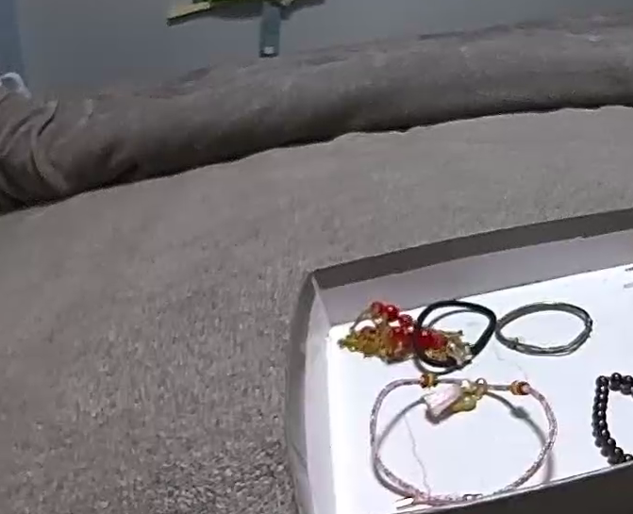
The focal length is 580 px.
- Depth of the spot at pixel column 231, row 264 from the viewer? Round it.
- ~0.45 m
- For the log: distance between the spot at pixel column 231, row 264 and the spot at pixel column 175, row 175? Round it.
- ~0.40 m
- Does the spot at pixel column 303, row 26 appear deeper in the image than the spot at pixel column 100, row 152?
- yep
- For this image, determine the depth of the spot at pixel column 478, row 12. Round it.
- ~2.10 m
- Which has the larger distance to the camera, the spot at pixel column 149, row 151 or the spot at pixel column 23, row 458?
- the spot at pixel column 149, row 151
